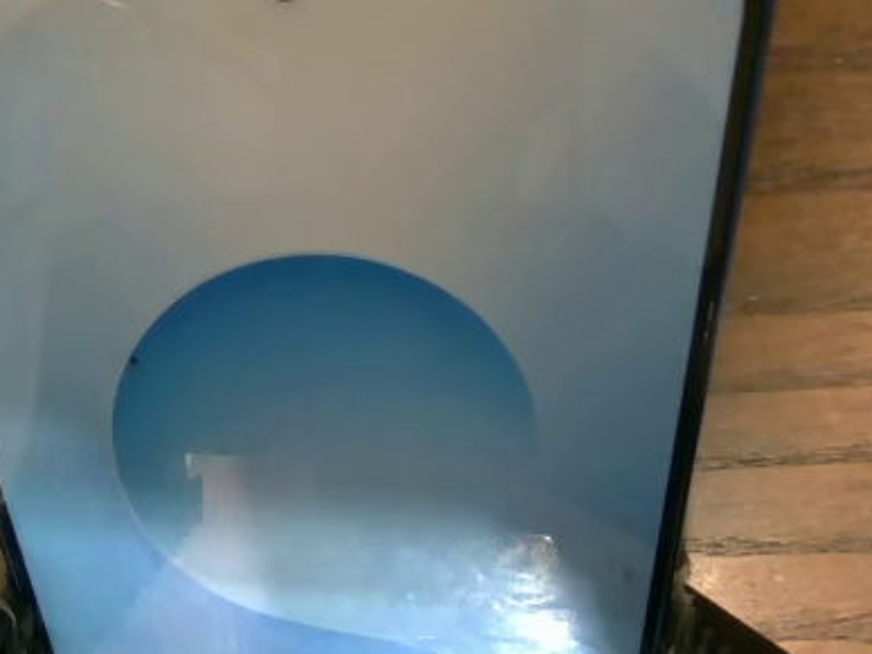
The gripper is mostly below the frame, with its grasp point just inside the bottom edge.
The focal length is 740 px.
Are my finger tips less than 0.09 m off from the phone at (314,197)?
Yes.
